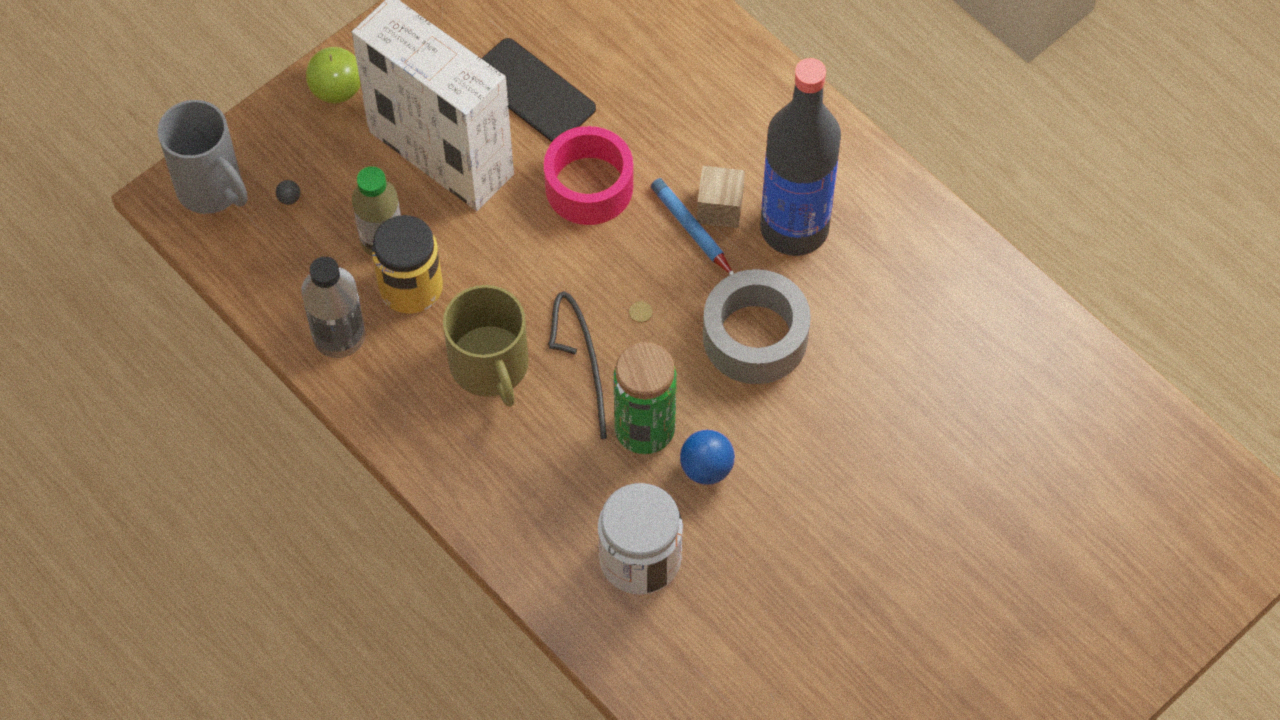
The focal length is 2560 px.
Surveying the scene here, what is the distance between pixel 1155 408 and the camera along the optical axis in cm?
269.6

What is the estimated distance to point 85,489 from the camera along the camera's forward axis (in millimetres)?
3541

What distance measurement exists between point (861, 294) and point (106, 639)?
4.113 ft

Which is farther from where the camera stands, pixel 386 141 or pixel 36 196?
pixel 36 196

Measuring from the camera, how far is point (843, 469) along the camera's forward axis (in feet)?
8.740

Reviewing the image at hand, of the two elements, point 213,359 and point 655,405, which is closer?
point 655,405

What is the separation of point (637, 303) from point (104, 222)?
1.264 meters

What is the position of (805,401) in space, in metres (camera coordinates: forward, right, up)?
(2.700, 0.174, -0.044)

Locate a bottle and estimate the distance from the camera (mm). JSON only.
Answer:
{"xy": [800, 167], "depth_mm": 2622}

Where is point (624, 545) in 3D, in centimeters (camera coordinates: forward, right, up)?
(251.5, -1.5, -18.2)

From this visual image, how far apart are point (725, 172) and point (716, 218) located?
51 mm

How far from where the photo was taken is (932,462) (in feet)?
8.752

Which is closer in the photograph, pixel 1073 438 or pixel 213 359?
pixel 1073 438

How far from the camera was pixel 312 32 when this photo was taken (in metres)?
3.893

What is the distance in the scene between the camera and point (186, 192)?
2774 millimetres

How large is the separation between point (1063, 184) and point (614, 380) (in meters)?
1.385

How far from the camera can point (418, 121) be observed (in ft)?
8.976

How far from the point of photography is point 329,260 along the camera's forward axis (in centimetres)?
261.7
